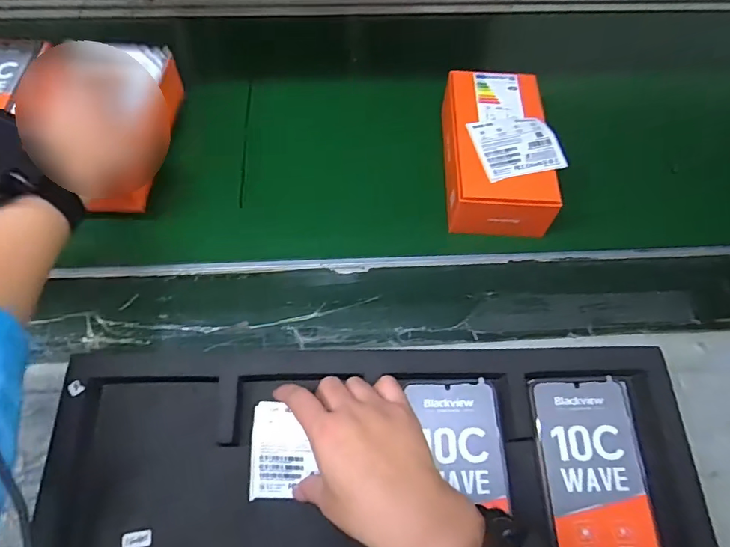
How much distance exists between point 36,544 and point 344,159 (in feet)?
1.794

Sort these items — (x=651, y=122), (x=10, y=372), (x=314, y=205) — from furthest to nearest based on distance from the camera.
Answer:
1. (x=651, y=122)
2. (x=314, y=205)
3. (x=10, y=372)

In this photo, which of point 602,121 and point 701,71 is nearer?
point 701,71

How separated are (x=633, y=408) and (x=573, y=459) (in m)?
0.072

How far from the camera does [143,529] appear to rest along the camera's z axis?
0.361m

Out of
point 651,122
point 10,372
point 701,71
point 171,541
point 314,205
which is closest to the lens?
point 10,372

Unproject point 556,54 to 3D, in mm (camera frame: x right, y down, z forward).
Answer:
(452, -518, 1132)

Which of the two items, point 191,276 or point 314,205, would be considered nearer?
point 191,276

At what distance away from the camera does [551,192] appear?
0.469m

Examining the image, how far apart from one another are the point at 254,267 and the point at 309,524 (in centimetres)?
24.2

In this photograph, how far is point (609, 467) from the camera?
377 millimetres

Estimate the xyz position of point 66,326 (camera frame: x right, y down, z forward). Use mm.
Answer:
(-270, 48, 434)

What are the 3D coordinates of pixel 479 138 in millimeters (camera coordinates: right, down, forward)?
(118, -139, 494)

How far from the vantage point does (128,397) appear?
38.4 centimetres

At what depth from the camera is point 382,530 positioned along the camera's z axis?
0.284 meters

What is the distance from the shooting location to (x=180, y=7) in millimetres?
703

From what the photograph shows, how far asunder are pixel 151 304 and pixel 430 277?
0.265 m

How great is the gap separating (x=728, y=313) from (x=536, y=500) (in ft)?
0.992

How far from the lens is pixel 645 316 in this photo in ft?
1.494

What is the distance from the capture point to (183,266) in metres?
0.483

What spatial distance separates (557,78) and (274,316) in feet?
3.310

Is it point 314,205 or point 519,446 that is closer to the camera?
point 519,446

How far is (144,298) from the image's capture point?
1.485 feet
